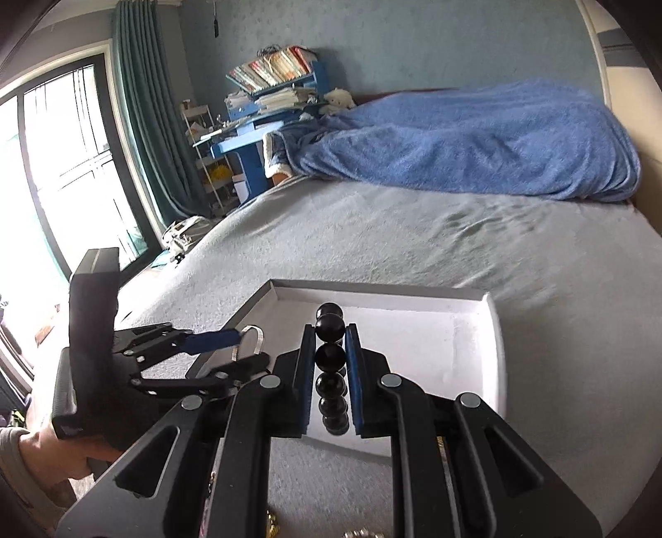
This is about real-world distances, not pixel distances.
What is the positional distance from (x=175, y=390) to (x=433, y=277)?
332mm

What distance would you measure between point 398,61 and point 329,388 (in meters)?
1.668

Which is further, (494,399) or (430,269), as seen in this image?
(430,269)

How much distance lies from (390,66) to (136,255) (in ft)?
7.491

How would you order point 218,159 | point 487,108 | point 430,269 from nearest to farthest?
point 430,269 < point 487,108 < point 218,159

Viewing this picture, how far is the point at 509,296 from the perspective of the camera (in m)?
0.268

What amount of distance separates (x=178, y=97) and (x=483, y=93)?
7.202 feet

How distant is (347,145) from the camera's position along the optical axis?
808 mm

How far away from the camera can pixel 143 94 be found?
1.147 metres

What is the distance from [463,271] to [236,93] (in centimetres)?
184.5

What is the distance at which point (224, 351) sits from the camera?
27.3 centimetres

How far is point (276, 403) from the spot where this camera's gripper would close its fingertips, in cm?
6.1

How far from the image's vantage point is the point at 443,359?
0.740 feet

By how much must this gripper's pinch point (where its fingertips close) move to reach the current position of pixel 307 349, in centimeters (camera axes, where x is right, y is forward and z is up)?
(-0.9, -2.9, 0.5)

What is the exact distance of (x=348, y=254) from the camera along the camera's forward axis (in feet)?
1.430

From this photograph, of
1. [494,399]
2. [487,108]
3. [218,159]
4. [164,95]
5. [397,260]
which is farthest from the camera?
[218,159]

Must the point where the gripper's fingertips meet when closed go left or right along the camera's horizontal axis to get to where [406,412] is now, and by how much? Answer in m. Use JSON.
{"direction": "right", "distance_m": 0.021}

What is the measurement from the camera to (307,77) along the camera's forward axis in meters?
1.200

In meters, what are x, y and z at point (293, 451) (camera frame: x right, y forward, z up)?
(-0.030, 0.179, -0.157)

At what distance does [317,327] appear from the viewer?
4.71 inches

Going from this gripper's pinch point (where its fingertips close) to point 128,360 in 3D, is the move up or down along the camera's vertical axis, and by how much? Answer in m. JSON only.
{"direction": "down", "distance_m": 0.027}

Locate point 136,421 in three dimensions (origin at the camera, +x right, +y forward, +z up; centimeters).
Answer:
(-10.2, 8.8, -8.0)

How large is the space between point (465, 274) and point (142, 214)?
7.109ft

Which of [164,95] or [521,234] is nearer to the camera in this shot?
[521,234]

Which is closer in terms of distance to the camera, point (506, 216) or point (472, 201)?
point (506, 216)

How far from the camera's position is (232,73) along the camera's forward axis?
1.262m

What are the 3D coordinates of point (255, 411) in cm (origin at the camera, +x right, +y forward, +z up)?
(-2.0, 6.2, -4.0)
